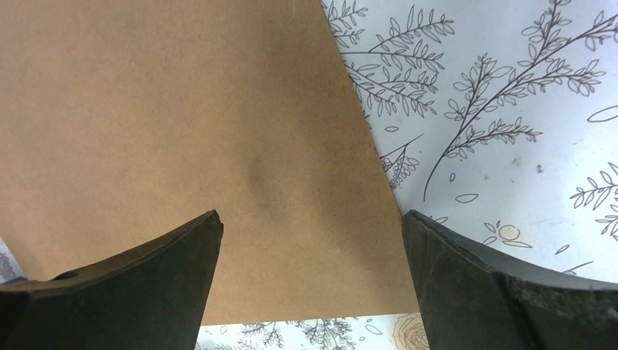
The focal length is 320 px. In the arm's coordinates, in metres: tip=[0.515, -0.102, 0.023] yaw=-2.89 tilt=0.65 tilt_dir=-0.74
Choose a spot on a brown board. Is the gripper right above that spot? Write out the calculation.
Brown board: at (181, 112)
Going straight down, the gripper lands at: (324, 202)
Gap right in the image ~ -0.088 m
Gap up in the image ~ 0.043 m
Image right, in the arm's axes = (cos(yaw), sin(yaw)) = (cos(-2.89), sin(-2.89)) = (-0.969, -0.249)
Image up, in the arm's axes = (-sin(yaw), cos(yaw)) = (0.249, -0.969)
Move = gap right * image right + gap up * image up = -0.088 * (-0.969, -0.249) + 0.043 * (0.249, -0.969) = (0.096, -0.020) m
Goal = tip + move = (0.515, -0.102) + (0.096, -0.020) = (0.611, -0.122) m
Length of the move = sqrt(0.096**2 + (-0.020)**2) = 0.098 m
Lined up (within 0.02 m)? 0.098 >= 0.02, so no
